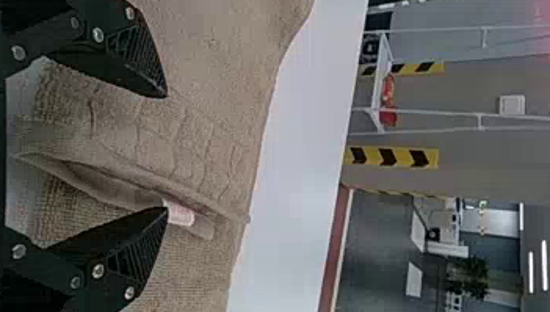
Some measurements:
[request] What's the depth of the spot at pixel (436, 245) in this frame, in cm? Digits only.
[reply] 796.5
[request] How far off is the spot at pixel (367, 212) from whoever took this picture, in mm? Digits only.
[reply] 3657
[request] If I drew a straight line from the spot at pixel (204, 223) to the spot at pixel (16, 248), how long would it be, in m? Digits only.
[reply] 0.149
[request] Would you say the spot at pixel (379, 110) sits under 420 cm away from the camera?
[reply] yep
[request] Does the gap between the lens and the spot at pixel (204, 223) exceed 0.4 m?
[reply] nope
